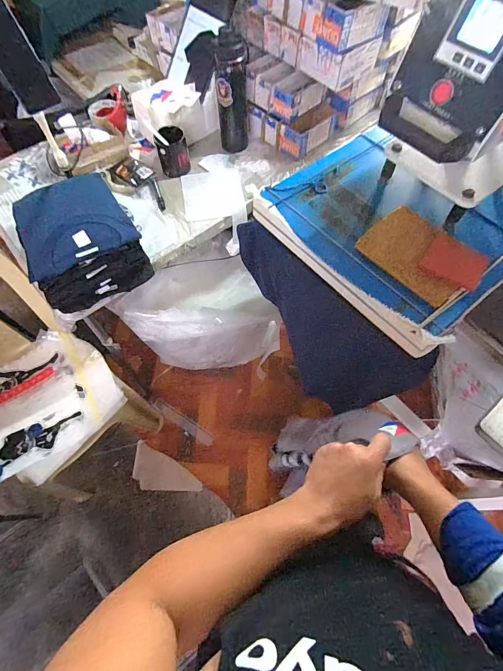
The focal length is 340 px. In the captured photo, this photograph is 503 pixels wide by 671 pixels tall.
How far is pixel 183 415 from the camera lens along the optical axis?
1.473 metres

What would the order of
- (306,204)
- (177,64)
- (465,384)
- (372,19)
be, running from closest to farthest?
(306,204) < (372,19) < (177,64) < (465,384)

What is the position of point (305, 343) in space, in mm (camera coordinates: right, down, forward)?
(148, 23, 947)

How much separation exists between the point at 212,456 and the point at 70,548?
0.662m

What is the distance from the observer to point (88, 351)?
1.104 metres

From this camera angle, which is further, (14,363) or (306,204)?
(14,363)

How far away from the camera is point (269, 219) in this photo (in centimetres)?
66.6

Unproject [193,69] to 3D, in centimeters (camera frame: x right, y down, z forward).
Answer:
(-16.8, -77.4, 99.9)

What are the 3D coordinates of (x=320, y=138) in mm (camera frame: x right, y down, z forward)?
(206, -585, 1020)

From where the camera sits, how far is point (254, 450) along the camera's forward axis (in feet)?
4.579

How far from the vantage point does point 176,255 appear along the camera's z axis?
0.884 m

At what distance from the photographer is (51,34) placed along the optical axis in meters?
1.407

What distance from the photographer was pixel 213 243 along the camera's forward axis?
4.130 feet

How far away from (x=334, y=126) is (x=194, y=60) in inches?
17.79

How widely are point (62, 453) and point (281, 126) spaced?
112.4 centimetres

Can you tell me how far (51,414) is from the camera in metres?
1.022

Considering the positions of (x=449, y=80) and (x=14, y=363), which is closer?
(x=449, y=80)

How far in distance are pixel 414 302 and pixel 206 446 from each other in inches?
42.32

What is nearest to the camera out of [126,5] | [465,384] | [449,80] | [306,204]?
[449,80]

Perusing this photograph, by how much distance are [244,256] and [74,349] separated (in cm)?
65.3

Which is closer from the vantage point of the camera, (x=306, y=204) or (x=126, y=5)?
(x=306, y=204)

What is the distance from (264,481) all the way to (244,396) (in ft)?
1.140

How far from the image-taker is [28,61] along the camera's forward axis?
4.723 feet
